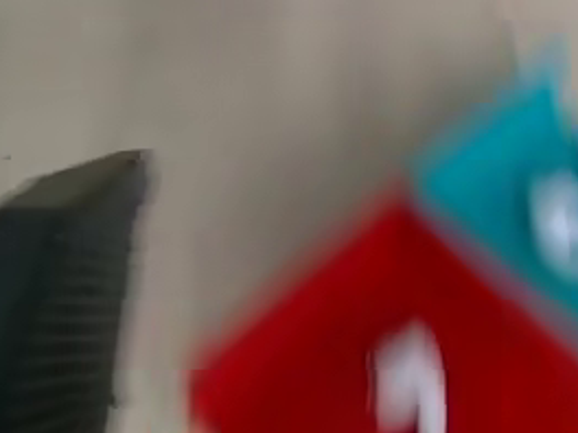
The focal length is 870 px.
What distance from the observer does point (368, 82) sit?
0.283 meters

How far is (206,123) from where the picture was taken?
27.7 centimetres

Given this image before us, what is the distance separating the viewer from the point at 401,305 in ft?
0.792

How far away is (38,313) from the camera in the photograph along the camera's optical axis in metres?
0.070

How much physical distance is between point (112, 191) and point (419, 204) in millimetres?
152

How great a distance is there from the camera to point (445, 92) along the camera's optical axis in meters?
0.279

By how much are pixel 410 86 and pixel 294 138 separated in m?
0.043

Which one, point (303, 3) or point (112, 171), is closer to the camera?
point (112, 171)

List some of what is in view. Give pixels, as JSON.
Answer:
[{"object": "tray", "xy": [316, 377]}]

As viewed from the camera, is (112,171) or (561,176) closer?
(112,171)

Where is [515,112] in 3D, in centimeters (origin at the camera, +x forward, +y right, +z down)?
(24.2, 6.5, -3.0)

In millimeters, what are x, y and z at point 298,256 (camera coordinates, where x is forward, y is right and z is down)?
(246, 3, 11)

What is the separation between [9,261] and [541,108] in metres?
0.203

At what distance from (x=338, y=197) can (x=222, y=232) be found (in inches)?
1.40

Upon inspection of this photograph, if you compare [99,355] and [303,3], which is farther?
[303,3]

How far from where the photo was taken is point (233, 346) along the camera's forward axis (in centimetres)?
21.2

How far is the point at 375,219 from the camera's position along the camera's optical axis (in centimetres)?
22.7

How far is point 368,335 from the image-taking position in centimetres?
23.7
